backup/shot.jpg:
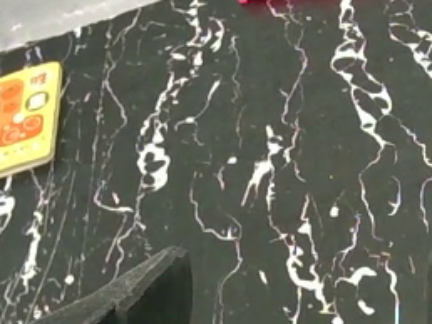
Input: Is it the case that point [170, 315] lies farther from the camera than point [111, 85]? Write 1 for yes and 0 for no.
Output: 0
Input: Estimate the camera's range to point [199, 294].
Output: Approximately 415mm.
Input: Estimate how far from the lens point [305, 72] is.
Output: Approximately 478mm.
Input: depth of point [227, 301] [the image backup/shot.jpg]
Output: Approximately 403mm.
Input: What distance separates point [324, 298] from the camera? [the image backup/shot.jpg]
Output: Approximately 375mm.
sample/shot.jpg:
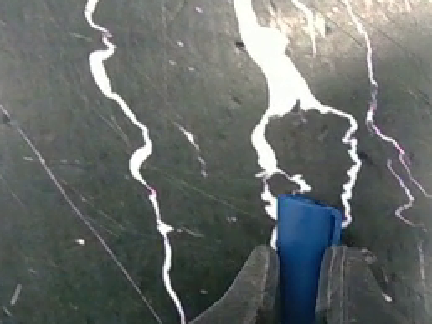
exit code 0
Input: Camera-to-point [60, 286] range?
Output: Approximately 167mm.
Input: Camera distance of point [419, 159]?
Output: Approximately 143mm.
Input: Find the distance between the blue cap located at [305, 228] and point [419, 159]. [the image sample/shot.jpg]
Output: Approximately 30mm.
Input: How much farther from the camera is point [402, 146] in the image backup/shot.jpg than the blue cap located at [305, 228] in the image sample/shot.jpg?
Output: 265mm.
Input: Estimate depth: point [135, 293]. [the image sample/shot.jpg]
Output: Approximately 163mm.
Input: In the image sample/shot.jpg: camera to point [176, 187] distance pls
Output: Approximately 157mm.
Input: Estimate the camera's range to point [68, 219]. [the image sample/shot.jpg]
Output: Approximately 164mm.
